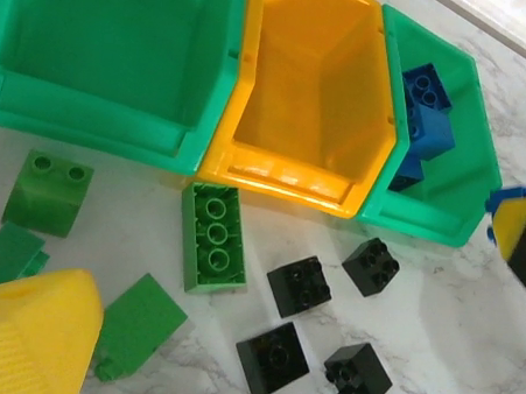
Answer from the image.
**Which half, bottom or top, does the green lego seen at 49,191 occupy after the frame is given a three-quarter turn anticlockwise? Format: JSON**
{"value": "top"}

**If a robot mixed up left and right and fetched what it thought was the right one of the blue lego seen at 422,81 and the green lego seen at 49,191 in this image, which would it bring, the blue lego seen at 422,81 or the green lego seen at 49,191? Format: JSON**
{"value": "the green lego"}

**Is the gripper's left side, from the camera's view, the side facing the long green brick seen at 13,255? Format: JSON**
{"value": "yes"}

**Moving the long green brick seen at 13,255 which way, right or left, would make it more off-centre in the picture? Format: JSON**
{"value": "left"}

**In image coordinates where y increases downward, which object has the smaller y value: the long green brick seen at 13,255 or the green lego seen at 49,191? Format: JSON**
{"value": "the green lego"}

